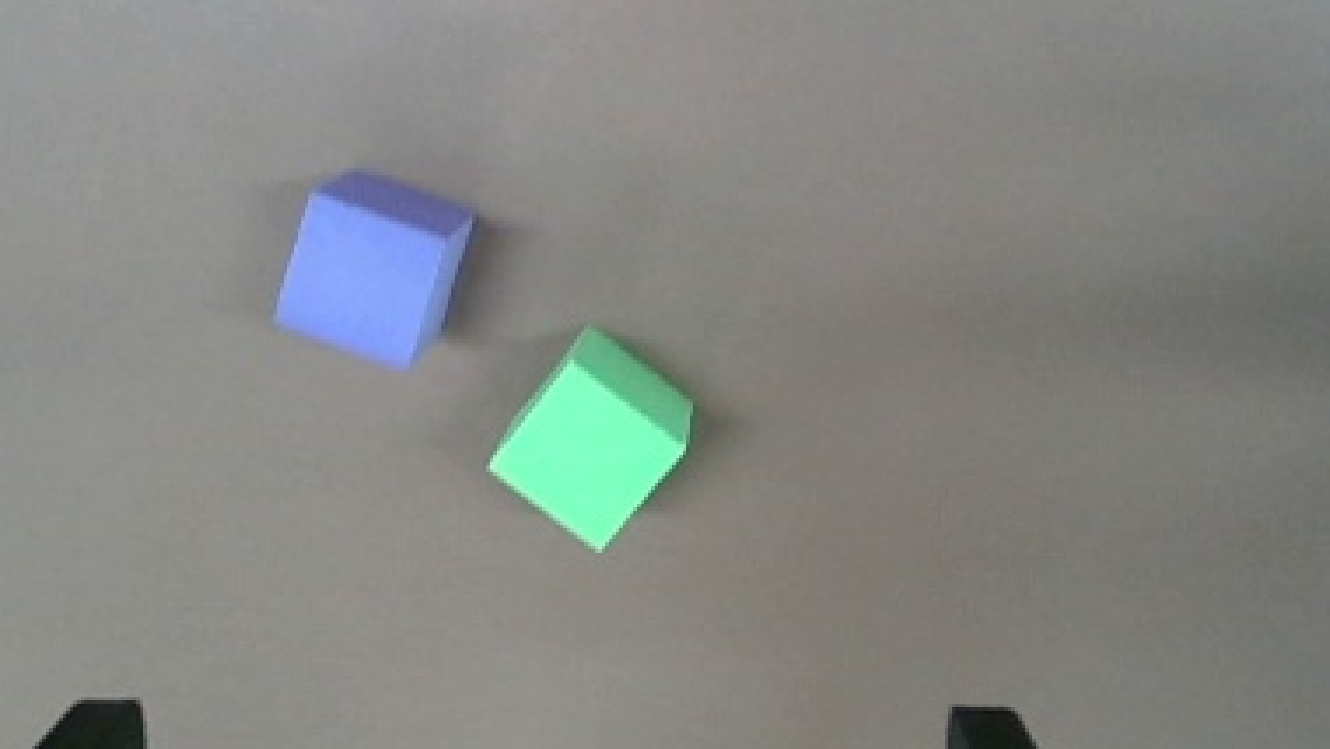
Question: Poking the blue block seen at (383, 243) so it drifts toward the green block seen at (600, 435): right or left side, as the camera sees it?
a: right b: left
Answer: b

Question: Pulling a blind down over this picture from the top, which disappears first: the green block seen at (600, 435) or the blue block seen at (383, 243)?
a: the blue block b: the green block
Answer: a

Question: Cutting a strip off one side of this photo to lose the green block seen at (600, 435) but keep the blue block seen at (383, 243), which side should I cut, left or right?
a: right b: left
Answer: a

